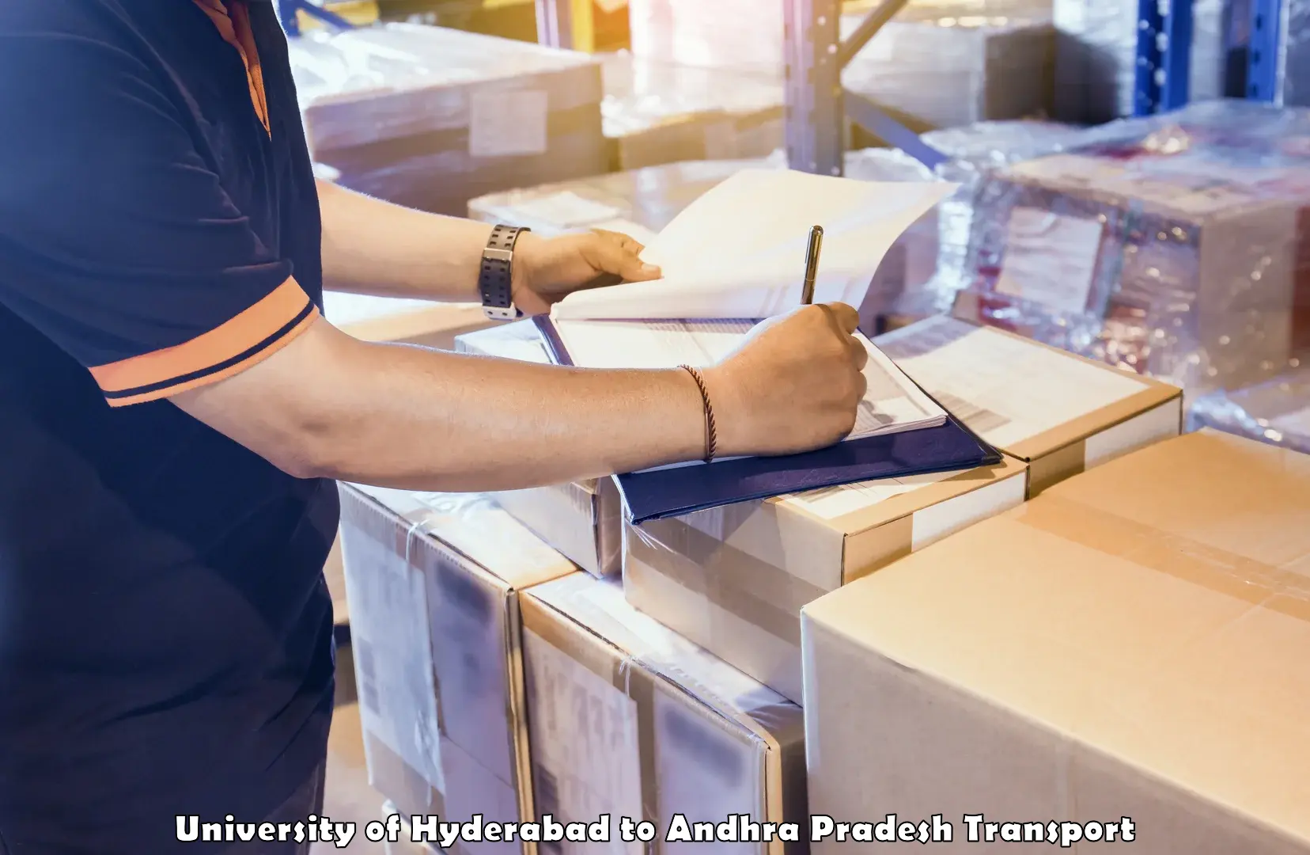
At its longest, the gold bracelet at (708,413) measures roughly 2.2 inches.
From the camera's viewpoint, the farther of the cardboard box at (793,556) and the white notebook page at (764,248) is the white notebook page.
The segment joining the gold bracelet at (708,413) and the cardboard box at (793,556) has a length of 4.1 inches.
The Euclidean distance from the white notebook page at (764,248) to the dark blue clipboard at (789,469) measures 9.0 inches.
